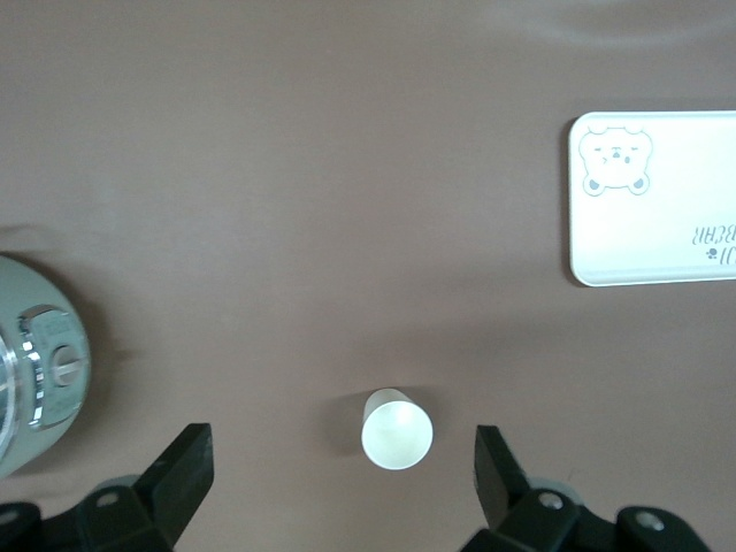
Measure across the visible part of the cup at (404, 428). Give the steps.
Real size ≈ 8.0 cm
Endpoints: (362, 428), (432, 428)
Size in the image = 432 − 362 = 70 px
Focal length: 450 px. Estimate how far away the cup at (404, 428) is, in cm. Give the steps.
Distance = focal length × real size ÷ size in the image = 450 × 8.0 ÷ 70 = 51.4 cm
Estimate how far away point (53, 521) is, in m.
0.106
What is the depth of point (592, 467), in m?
0.601
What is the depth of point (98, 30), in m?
0.505
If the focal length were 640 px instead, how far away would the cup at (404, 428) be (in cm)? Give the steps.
Distance = focal length × real size ÷ size in the image = 640 × 8.0 ÷ 70 = 73.1 cm
